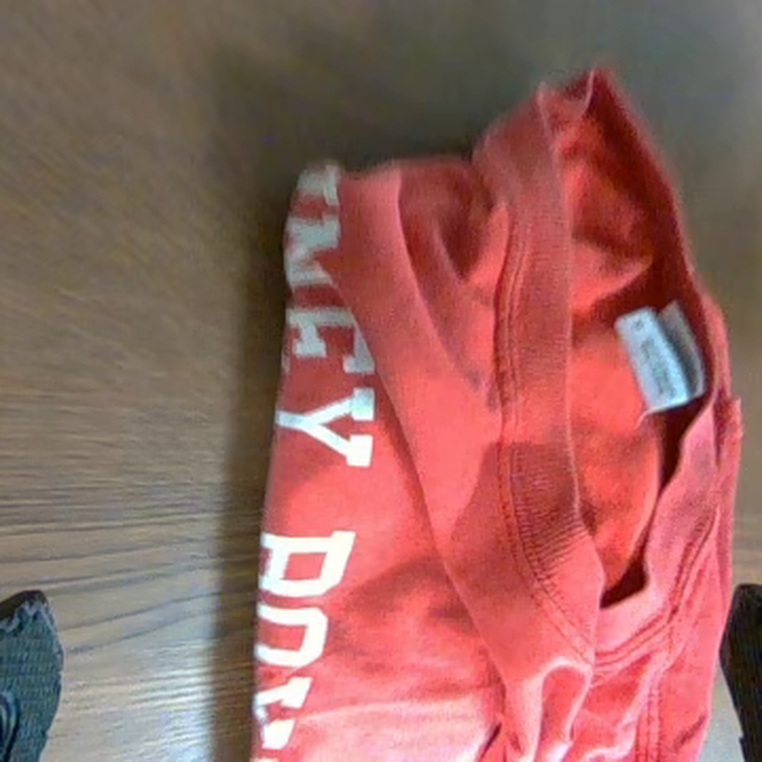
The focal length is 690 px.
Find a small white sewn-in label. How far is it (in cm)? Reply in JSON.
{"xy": [655, 360], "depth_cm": 23.1}
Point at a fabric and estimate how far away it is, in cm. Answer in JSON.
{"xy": [494, 591], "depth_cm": 20.3}
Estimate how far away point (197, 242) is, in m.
0.20
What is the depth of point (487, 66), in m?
0.26
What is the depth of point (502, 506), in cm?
20.3
